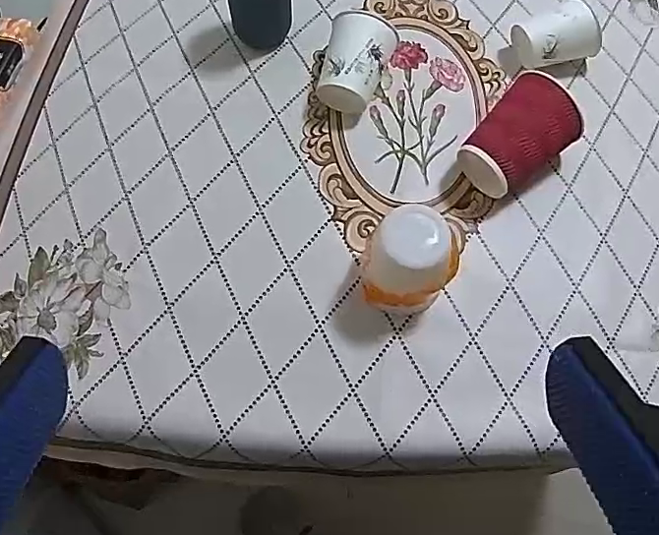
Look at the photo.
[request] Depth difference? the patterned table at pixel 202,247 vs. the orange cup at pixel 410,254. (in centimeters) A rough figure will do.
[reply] 9 centimeters.
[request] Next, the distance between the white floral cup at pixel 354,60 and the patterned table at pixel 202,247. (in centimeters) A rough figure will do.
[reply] 23 centimeters.
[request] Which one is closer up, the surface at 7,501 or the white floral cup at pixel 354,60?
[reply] The surface at 7,501.
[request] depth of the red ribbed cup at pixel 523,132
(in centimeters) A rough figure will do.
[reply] 51 centimeters.
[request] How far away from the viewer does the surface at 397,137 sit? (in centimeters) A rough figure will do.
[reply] 58 centimeters.
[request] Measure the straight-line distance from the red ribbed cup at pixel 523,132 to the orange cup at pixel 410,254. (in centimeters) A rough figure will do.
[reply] 17 centimeters.
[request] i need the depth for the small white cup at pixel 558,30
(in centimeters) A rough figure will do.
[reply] 56 centimeters.
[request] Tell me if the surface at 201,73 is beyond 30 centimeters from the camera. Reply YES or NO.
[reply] YES.
